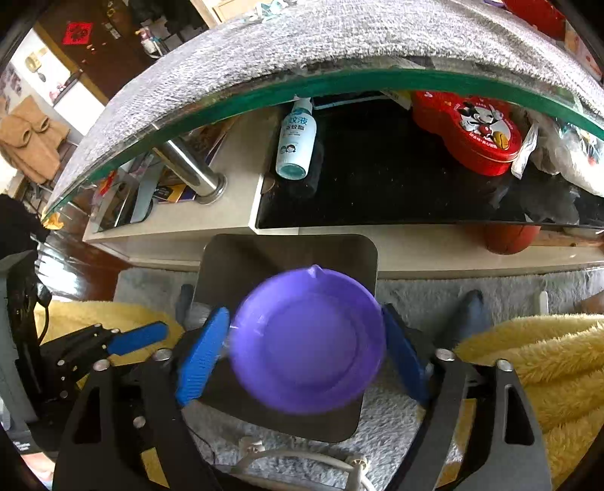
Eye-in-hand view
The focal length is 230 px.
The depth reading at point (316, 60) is 0.08 metres.
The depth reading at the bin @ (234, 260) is 0.24 metres.
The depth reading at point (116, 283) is 0.65 metres.
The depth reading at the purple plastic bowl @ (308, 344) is 0.11 metres.
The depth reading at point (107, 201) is 0.41 metres.
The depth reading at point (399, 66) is 0.07 metres.
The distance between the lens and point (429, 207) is 0.22 metres.
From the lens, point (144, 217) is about 0.32 metres away.
